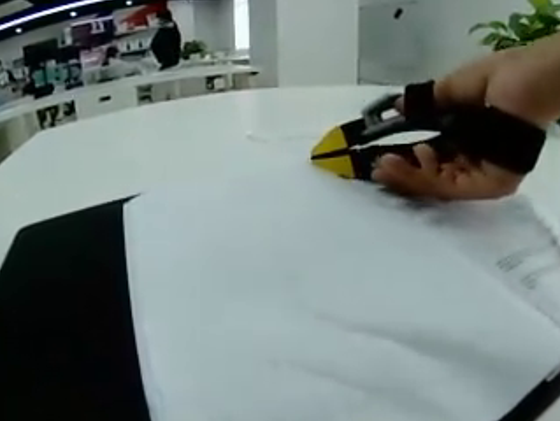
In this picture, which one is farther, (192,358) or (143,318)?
(143,318)

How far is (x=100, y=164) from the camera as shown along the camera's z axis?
0.452 m

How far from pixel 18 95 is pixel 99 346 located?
6.026 m

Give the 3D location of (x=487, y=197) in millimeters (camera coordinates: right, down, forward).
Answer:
(135, -13, 216)

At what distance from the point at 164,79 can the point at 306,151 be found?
225.4 centimetres

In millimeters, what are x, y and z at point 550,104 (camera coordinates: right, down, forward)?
(155, -70, 168)

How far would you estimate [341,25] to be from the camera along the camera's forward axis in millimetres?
2773

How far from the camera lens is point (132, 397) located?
13.1 centimetres

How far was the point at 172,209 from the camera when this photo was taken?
0.292m

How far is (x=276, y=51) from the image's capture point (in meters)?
2.673

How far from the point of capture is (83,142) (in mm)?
594

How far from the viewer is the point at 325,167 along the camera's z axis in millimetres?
334

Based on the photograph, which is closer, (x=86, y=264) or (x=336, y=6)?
(x=86, y=264)

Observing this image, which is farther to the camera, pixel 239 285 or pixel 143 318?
pixel 239 285

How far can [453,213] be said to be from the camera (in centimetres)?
25.7

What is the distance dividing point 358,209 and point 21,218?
0.326 m

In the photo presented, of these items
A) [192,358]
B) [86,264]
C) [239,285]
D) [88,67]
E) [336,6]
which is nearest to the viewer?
[192,358]

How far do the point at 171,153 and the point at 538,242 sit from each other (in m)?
0.412

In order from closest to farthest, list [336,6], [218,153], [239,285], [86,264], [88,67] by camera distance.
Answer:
[239,285], [86,264], [218,153], [336,6], [88,67]

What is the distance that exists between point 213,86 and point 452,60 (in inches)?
120.27

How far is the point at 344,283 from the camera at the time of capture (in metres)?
0.190

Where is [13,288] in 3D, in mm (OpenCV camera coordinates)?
(-187, 46, 205)

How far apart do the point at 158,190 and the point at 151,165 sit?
0.298 ft
